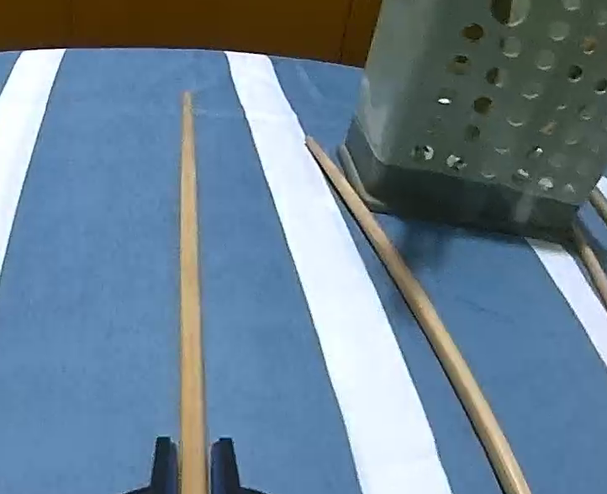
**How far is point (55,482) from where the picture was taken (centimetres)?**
10.7 cm

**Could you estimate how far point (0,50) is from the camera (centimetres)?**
114.9 cm

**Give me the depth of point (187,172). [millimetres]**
214 mm

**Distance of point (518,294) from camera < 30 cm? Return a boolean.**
true

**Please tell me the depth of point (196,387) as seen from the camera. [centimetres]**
13.2 cm

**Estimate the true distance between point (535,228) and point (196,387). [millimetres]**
202 mm

